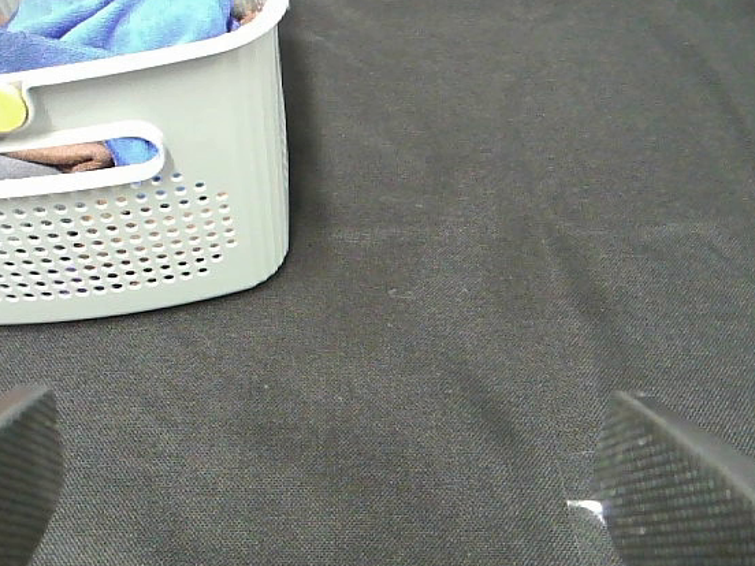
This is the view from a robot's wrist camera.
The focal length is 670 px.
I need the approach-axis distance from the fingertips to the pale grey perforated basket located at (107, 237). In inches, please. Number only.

10.0

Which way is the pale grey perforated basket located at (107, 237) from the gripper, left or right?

left

